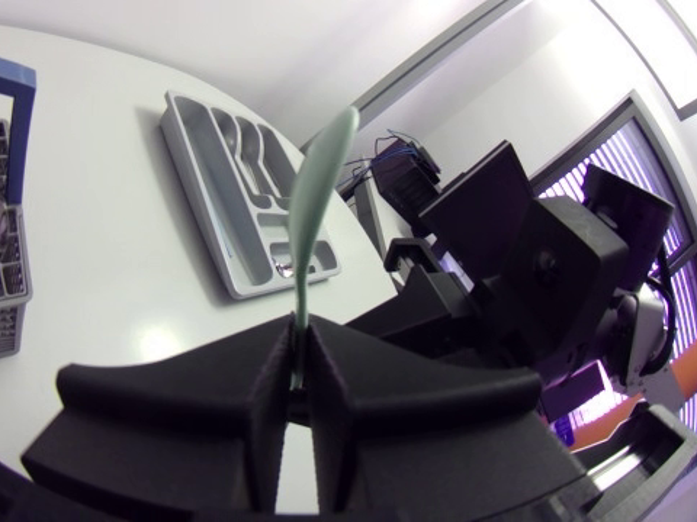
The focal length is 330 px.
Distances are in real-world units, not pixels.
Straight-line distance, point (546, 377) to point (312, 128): 127 centimetres.
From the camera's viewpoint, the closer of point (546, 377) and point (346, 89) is point (546, 377).
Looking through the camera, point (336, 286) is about 65 centimetres away.
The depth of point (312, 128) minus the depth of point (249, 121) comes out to 63 centimetres.
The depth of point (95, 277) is 26 centimetres.
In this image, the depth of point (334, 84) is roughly 104 centimetres.
